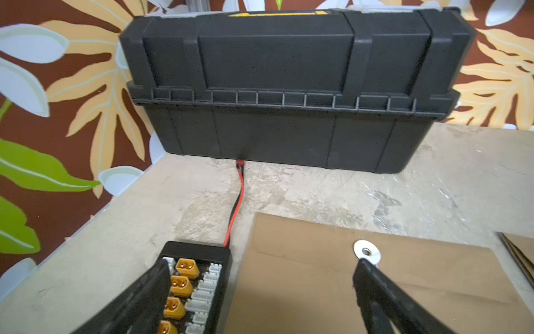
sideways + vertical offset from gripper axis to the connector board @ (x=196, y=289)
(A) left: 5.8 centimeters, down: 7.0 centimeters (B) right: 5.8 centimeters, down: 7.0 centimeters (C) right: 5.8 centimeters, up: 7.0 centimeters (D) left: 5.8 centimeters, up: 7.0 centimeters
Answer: A
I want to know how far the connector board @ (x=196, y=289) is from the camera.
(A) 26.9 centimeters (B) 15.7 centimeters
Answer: B
